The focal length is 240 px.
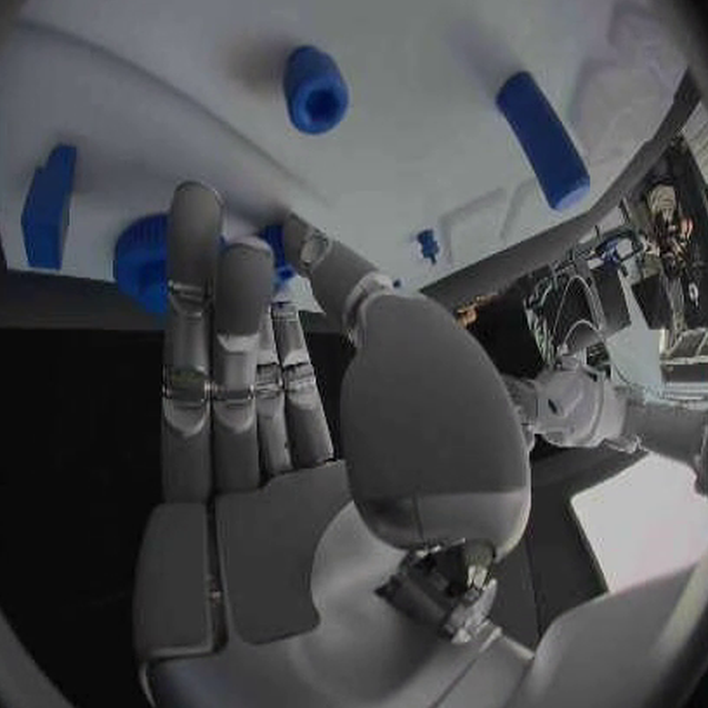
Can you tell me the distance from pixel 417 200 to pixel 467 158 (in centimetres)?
3.6

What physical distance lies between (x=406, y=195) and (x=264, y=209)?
0.243 feet

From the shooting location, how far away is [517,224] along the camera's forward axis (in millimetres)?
194

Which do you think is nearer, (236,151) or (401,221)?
(236,151)

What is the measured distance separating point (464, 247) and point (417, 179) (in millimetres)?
128

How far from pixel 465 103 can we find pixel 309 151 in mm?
59

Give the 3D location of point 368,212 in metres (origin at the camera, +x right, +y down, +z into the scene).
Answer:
(0.009, -0.061, 0.118)

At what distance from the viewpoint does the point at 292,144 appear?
59 millimetres

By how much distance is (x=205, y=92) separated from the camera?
0.03 metres

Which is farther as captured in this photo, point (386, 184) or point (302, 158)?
point (386, 184)

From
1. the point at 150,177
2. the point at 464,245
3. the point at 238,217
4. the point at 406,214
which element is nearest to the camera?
the point at 150,177

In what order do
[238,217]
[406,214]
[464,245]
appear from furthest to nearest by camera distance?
[464,245] → [406,214] → [238,217]

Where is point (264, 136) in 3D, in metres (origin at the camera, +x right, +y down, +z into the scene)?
(-0.025, -0.050, 0.052)

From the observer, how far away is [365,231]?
139mm

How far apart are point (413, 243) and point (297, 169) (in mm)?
129

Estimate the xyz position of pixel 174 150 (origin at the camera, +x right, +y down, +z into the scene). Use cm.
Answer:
(-5.6, -5.1, 4.8)

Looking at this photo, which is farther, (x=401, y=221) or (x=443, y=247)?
(x=443, y=247)

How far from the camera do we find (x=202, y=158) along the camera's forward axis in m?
0.06

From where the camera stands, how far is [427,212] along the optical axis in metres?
0.14

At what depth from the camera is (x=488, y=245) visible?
0.746 ft

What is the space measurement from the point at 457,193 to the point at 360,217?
6.5 centimetres

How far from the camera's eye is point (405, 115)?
62 mm

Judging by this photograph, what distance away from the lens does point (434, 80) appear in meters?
0.05
